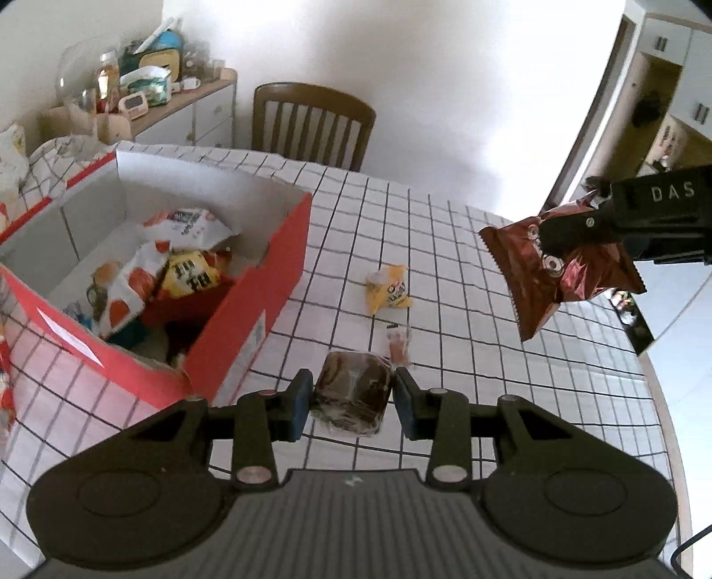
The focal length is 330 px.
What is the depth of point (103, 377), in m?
0.228
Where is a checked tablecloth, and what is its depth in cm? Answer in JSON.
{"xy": [467, 356], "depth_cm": 33.5}
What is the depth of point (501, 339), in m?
0.361
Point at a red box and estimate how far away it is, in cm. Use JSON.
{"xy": [250, 320], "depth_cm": 24.1}
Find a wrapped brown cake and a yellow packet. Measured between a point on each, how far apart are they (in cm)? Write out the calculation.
Wrapped brown cake: at (350, 399), depth ≈ 12.1 cm
Yellow packet: at (388, 292), depth ≈ 34.0 cm
Gap across the image ≈ 5.7 cm
Depth gap = 34.0 − 12.1 = 21.9 cm
Straight-line distance = √(gap across the image² + depth gap²) = √(5.7² + 21.9²) = 22.6 cm
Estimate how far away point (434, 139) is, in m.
1.066
